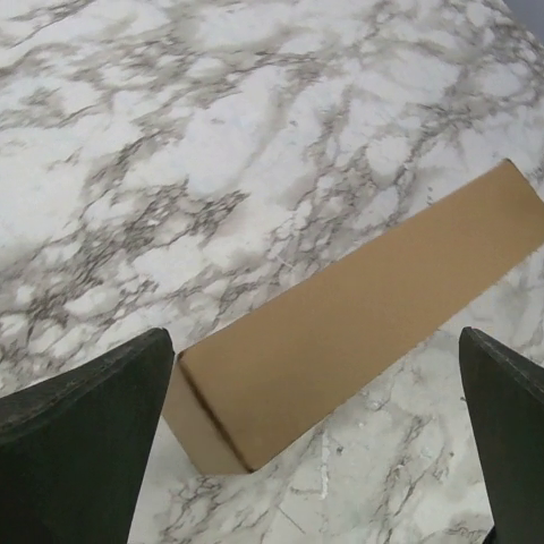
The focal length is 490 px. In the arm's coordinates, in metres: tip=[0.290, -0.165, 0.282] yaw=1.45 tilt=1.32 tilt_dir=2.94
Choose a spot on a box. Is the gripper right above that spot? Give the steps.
Box: pixel (264, 376)
Spot straight below the gripper: (258, 394)
Gap right in the image: about 0.002 m
Gap up in the image: about 0.008 m
Image right, in the arm's axes = (cos(yaw), sin(yaw)) = (cos(1.45), sin(1.45)) = (0.121, 0.993)
Image up, in the arm's axes = (-sin(yaw), cos(yaw)) = (-0.993, 0.121)
Move = gap right * image right + gap up * image up = 0.002 * (0.121, 0.993) + 0.008 * (-0.993, 0.121) = (-0.008, 0.003) m
Goal = tip + move = (0.290, -0.165) + (-0.008, 0.003) = (0.282, -0.162) m
Length of the move = sqrt((-0.008)^2 + 0.003^2) = 0.009 m
Lined up (within 0.02 m)? 0.009 < 0.02, so yes
